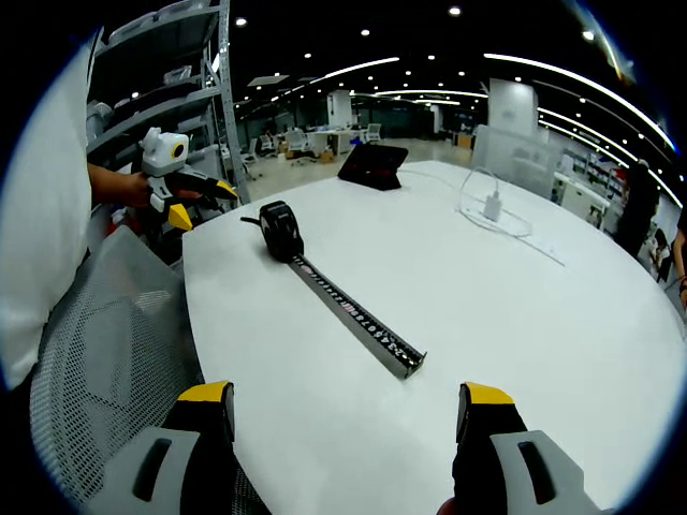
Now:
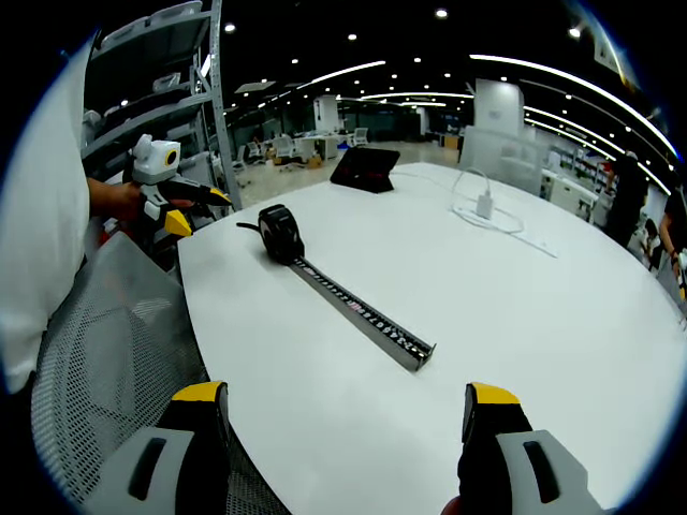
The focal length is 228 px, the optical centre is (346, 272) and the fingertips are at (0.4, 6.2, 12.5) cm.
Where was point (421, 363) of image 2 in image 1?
[410, 371]
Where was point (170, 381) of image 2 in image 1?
[165, 372]
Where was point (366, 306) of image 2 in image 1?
[360, 308]
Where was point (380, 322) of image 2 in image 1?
[372, 326]
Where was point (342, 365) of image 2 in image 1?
[332, 367]
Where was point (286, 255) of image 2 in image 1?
[284, 253]
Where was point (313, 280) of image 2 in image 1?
[310, 279]
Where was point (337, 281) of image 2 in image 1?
[333, 281]
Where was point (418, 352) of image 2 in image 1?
[408, 359]
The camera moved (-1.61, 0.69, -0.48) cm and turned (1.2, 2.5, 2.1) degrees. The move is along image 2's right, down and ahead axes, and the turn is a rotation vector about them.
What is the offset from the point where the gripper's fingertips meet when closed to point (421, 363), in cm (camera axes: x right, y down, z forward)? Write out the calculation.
Match in image 1: (410, 371)
Lens distortion: small
Corrected for the turn = (410, 371) rotated by (-1.2, -2.5, -2.1) degrees = (404, 373)
Parallax in x = 404 − 421 = -17 px
Pixels from centre = 404 − 346 = 58 px
Depth = (focal length × move right − pixels from centre × move ahead) / parallax = (228 × (-1.61) − 58 × (-0.48)) / (-17) = (-367.08 − (-27.84)) / (-17) = -339.24 / (-17) = 20.0 cm
Right of the camera ≈ 7.2 cm
Down from the camera ≈ 8.8 cm
Offset = (right, down, depth) − fingertips = (7.2, 8.8, 20.0) − (0.4, 6.2, 12.5) = (6.8, 2.6, 7.5) cm
Would the fingertips close on that exact spot? no
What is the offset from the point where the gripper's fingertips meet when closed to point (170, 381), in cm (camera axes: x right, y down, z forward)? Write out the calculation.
Match in image 1: (165, 372)
Lens distortion: too large to triangulate
Depth ≈ 17.9 cm
Right of the camera ≈ -20.1 cm
Down from the camera ≈ 12.5 cm
Offset = (right, down, depth) − fingertips = (-20.1, 12.5, 17.9) − (0.4, 6.2, 12.5) = (-20.5, 6.3, 5.4) cm
Would the fingertips close on that exact spot? no
